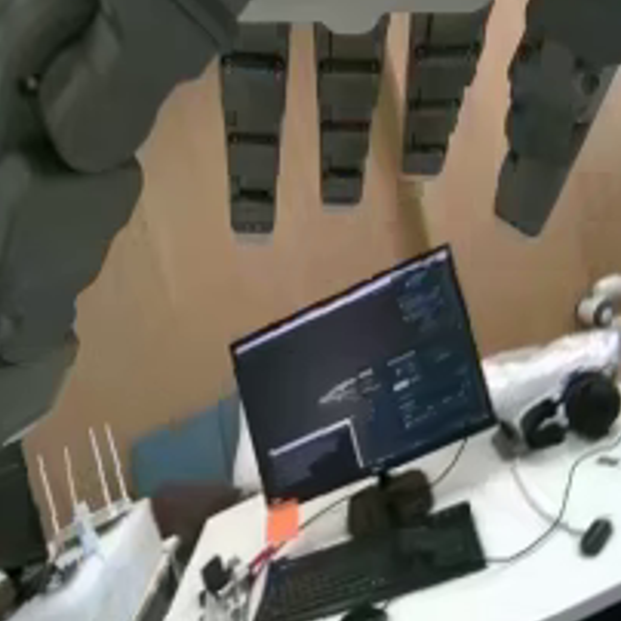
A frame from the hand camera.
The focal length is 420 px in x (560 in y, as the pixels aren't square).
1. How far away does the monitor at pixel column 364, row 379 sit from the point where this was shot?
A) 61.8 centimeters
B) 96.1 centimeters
B) 96.1 centimeters
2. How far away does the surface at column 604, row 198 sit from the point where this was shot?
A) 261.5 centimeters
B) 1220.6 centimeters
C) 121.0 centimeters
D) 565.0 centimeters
A) 261.5 centimeters
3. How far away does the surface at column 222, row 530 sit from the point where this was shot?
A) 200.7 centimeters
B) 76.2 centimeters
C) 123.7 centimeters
C) 123.7 centimeters
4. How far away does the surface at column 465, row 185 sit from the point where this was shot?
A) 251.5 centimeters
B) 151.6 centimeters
A) 251.5 centimeters
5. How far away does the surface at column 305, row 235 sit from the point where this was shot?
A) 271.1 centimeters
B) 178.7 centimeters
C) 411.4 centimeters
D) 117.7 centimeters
A) 271.1 centimeters
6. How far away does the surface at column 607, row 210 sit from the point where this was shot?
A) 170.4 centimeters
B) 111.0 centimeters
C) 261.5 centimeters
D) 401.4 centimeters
C) 261.5 centimeters
